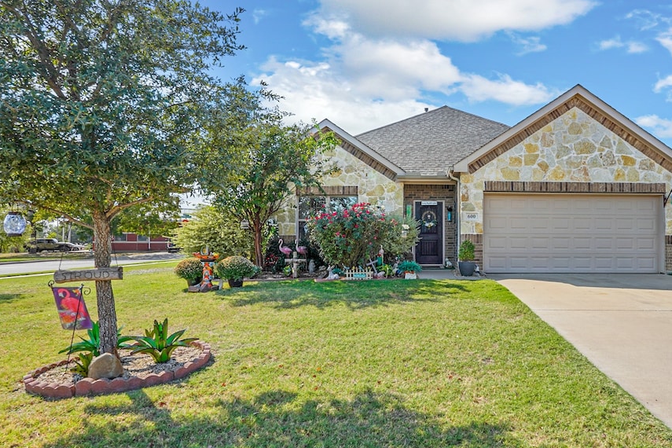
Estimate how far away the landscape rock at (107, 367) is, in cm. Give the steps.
Edges: (87, 370), (123, 370)
Real size ≈ 34.7 cm
Size in pixels = 123 - 87 = 36 px
Focal length ≈ 430 px
Depth = focal length * real size / size in pixels = 430 * 34.7 / 36 = 414.5 cm
